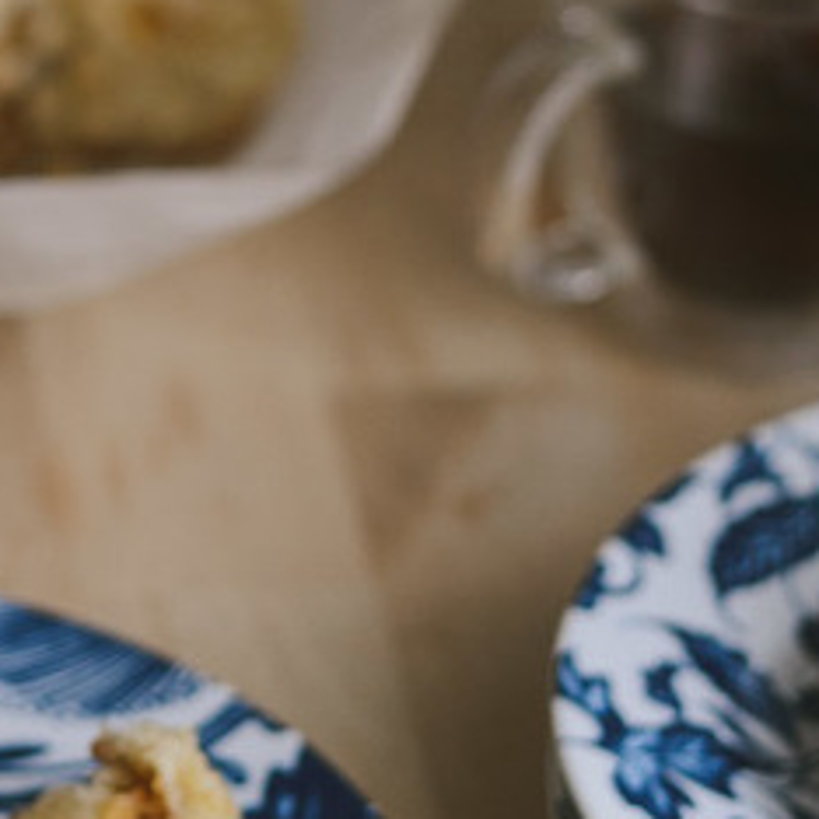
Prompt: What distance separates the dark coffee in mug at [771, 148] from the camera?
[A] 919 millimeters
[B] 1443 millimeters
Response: [A] 919 millimeters

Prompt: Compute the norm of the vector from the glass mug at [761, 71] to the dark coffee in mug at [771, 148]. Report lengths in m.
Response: 0.015 meters.

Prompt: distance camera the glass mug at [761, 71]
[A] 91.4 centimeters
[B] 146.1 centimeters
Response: [A] 91.4 centimeters

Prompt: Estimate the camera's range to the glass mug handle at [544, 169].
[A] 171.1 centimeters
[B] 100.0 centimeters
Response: [B] 100.0 centimeters

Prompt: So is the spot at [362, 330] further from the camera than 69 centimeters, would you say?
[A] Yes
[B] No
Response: [A] Yes

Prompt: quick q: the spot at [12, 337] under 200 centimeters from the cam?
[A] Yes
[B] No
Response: [A] Yes

